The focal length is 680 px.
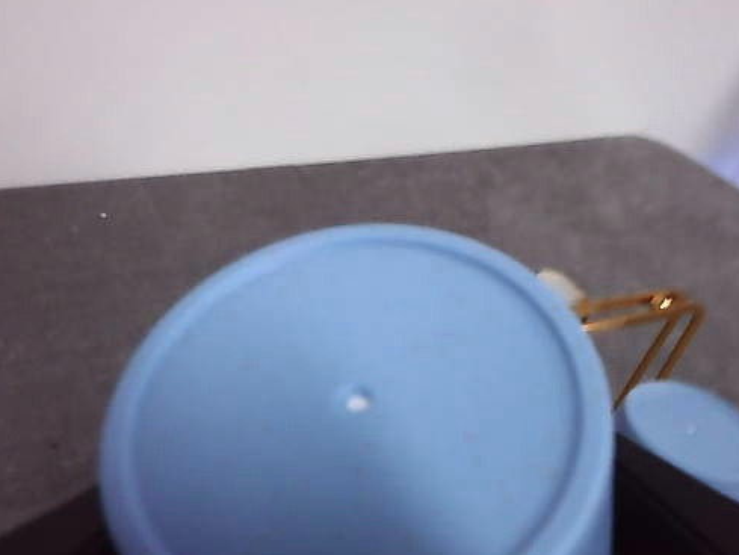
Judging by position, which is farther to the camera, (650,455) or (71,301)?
(71,301)

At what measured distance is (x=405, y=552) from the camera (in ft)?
0.232

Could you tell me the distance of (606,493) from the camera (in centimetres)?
7.6

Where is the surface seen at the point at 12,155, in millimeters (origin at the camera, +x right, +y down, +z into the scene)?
(-289, -99, 574)

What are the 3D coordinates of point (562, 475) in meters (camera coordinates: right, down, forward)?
(0.021, 0.022, 0.075)

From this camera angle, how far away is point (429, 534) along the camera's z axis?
0.072 metres

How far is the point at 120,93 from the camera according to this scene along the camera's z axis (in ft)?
1.923

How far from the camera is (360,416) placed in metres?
0.081

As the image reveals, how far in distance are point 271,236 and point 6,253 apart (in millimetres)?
201

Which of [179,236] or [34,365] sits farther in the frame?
[179,236]

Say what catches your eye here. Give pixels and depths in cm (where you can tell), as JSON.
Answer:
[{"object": "racked cup", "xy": [692, 442], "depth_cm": 27.4}, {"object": "rack", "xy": [647, 306]}]

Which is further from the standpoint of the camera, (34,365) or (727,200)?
(727,200)

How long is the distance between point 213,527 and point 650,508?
0.060 meters

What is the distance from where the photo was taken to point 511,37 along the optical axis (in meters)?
0.749

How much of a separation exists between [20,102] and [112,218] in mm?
110

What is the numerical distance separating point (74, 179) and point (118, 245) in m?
0.100

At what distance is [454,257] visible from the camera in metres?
0.094

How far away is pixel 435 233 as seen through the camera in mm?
97
